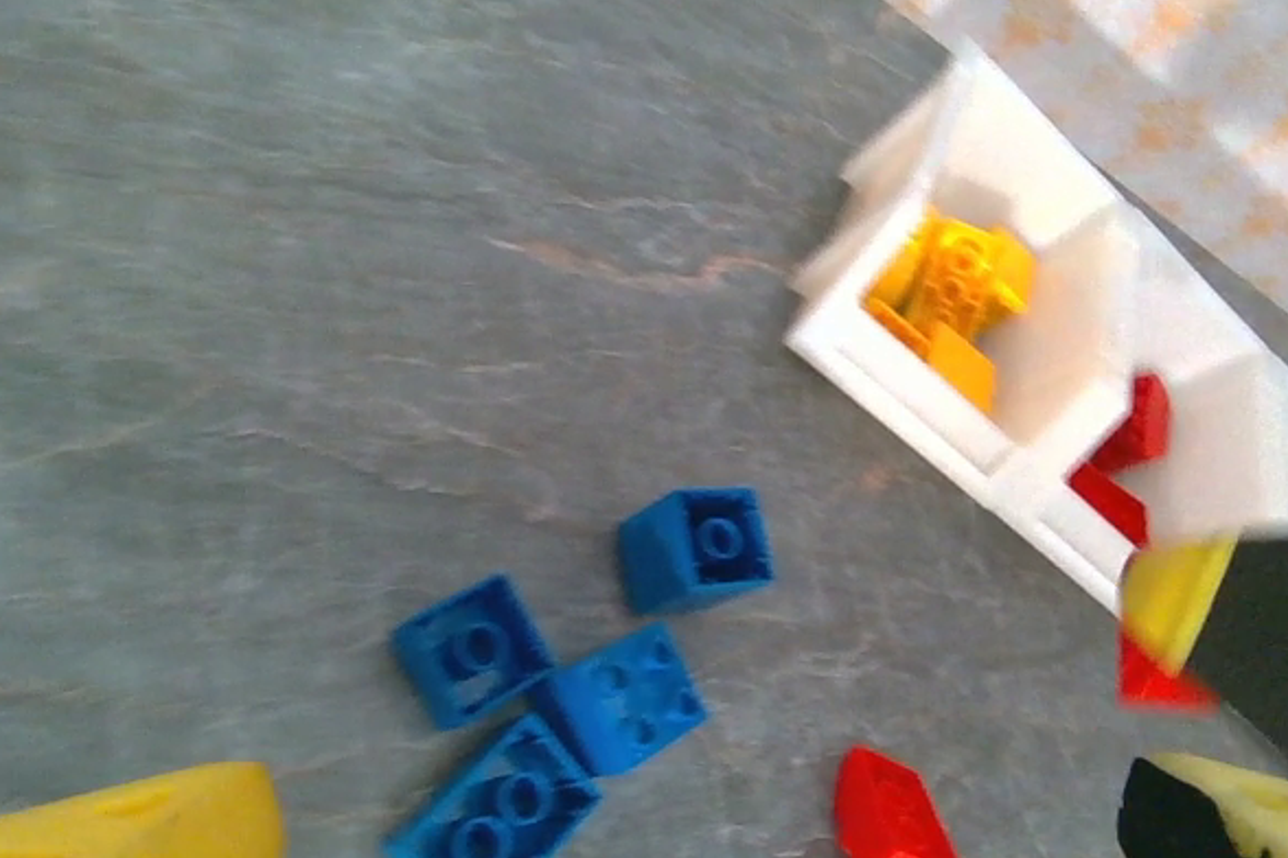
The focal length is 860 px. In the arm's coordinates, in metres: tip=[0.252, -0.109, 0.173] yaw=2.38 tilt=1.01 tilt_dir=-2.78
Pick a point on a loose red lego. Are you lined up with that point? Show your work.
Loose red lego: at (897, 826)
Where the gripper would land if it went straight down: (339, 839)
Error right in the image ≈ 0.171 m
Error up in the image ≈ 0.005 m
Image right, in the arm's axes = (cos(yaw), sin(yaw)) = (cos(2.38), sin(2.38)) = (-0.724, 0.690)
Image up, in the arm's axes = (-sin(yaw), cos(yaw)) = (-0.690, -0.724)
Move = error right * image right + error up * image up = 0.171 * (-0.724, 0.690) + 0.005 * (-0.690, -0.724) = (-0.127, 0.114) m
Target = tip + move = (0.252, -0.109) + (-0.127, 0.114) = (0.125, 0.005) m
Length of the move = sqrt((-0.127)^2 + 0.114^2) = 0.171 m
Lined up (within 0.02 m)? 0.171 >= 0.02, so no
